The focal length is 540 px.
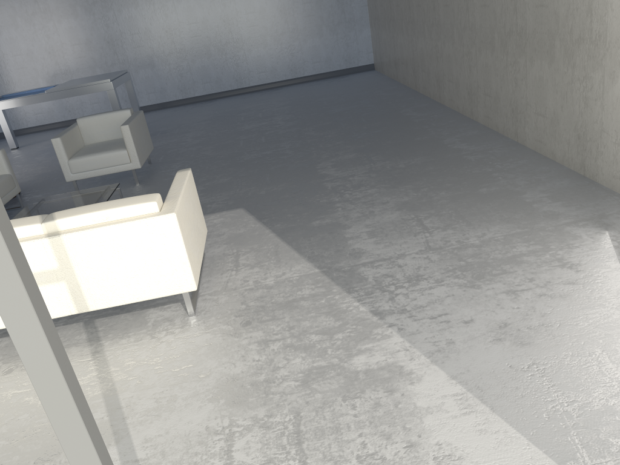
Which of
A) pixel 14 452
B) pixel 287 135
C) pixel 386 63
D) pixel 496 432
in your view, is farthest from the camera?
pixel 386 63

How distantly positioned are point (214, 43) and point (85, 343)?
7624mm

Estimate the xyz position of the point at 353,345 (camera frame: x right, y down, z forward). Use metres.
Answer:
(0.20, 0.50, 2.39)

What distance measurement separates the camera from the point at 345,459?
5.97 feet

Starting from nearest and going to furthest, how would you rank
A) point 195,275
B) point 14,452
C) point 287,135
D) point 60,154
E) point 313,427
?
point 313,427
point 14,452
point 195,275
point 60,154
point 287,135

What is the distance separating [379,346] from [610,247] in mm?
1395

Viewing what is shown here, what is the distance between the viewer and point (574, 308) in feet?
7.78

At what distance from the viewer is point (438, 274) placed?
283 cm

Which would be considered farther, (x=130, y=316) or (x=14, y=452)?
(x=130, y=316)

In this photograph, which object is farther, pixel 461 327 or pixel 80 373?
pixel 80 373

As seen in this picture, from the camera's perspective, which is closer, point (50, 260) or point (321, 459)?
point (321, 459)

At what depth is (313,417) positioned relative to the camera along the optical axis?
2.03 meters

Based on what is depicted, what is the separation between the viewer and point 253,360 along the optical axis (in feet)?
7.90

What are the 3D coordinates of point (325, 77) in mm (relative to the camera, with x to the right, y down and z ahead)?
(280, -2819, 9745)

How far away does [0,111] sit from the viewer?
815 centimetres

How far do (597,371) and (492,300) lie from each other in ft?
1.98

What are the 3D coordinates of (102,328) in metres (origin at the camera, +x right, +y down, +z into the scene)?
(-1.12, 0.52, 2.89)

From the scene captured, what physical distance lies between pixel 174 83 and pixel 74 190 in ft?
14.8

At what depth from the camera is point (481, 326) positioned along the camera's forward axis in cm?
236

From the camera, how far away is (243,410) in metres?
2.12

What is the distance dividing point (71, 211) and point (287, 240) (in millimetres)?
1359

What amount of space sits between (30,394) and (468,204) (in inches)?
109

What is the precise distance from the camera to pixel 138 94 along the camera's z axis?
952 centimetres
